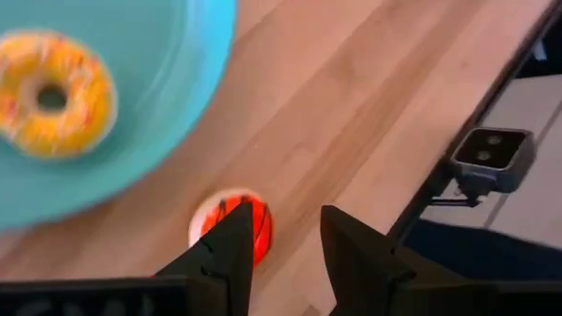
Question: Left or right: which way must the jaws travel to line up with the yellow donut at 43,93? Format: JSON
Answer: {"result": "left"}

Question: Relative to the gripper, is the red donut at 261,229 on the left? Format: JSON
Answer: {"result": true}

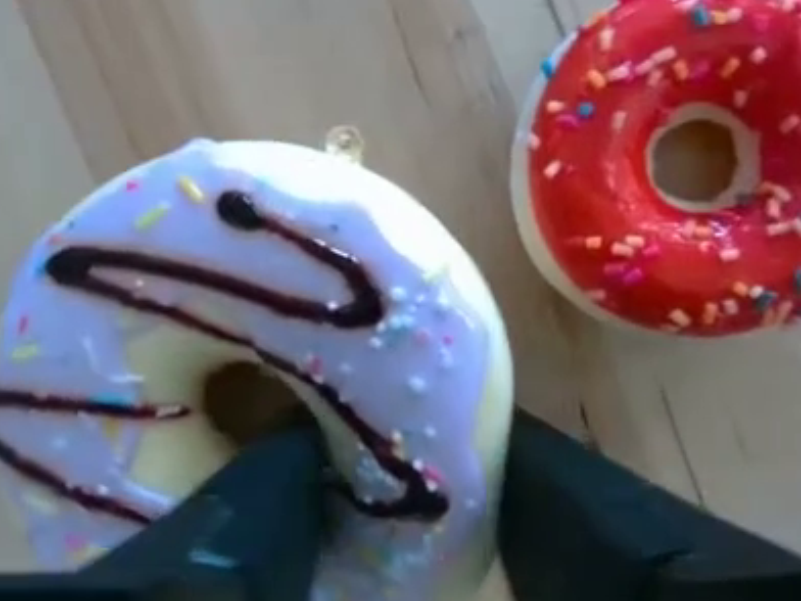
Question: Left or right: which way must the jaws travel to line up with the red sprinkled donut at 714,154? Format: JSON
Answer: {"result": "right"}

